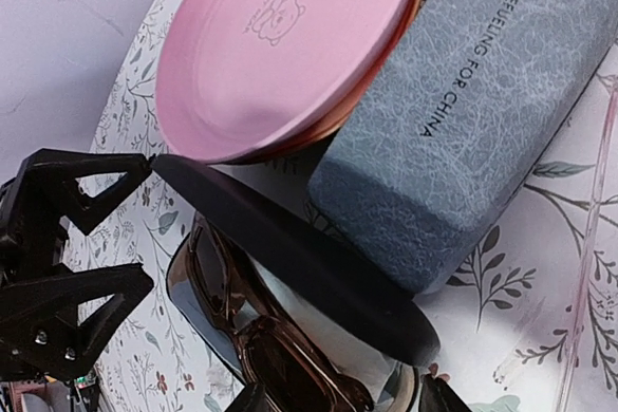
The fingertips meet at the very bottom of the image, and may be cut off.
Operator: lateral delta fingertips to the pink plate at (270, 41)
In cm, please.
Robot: 4.1 cm to the left
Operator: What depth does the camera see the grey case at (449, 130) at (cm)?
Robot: 11.3 cm
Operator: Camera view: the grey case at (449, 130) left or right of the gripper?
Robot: Right
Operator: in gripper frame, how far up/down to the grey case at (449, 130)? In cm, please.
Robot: 6.4 cm up
